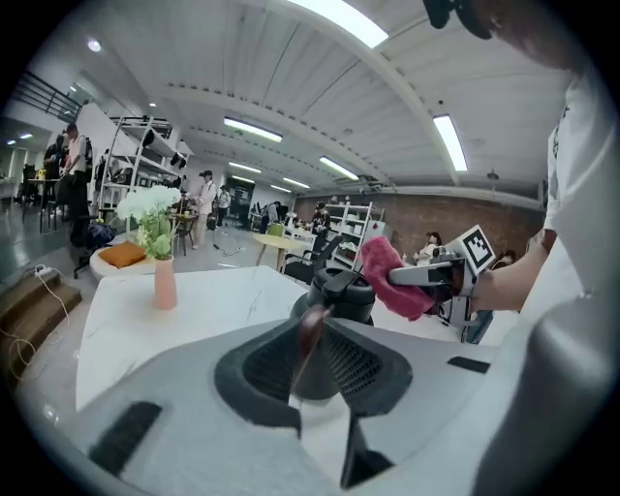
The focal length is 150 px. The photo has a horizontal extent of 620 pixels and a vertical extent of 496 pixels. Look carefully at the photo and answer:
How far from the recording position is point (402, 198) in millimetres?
3650

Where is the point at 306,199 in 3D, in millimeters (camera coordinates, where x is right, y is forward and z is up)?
(-132, 5754, 1915)

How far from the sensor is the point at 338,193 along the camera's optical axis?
5323 mm

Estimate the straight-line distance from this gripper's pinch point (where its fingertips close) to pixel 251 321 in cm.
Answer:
32.6

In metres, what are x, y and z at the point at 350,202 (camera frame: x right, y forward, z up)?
(1.457, 5.068, 1.571)

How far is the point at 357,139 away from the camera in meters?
2.492

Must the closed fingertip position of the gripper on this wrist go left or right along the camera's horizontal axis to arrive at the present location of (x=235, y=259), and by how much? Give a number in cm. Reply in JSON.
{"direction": "left", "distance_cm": 145.5}

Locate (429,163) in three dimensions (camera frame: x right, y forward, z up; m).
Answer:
(2.477, 2.277, 1.723)

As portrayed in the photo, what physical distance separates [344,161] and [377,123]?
1.713 metres

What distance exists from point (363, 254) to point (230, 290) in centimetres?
44.5

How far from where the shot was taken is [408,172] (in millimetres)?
3054

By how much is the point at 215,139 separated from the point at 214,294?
16.703ft

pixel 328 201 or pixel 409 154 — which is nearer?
pixel 409 154

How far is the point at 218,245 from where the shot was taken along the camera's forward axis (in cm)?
311.0

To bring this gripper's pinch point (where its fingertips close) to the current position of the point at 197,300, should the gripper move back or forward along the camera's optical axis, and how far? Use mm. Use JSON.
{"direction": "forward", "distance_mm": 234}

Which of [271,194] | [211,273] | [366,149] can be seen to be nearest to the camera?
[211,273]

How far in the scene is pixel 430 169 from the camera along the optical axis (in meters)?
2.443

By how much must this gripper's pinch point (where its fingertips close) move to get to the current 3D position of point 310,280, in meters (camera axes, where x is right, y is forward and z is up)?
(-0.001, 1.471, -0.323)

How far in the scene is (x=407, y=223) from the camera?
348.7 cm

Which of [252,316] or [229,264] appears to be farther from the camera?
[229,264]

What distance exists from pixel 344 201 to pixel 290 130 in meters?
3.201

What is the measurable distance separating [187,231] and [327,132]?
3.351 m

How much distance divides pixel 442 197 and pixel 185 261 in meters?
5.490

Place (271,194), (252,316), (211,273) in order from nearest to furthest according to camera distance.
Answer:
(252,316)
(211,273)
(271,194)

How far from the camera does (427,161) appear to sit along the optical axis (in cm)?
225.0

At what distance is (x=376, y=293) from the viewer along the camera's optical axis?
0.237 metres

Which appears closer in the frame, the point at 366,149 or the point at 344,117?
the point at 344,117
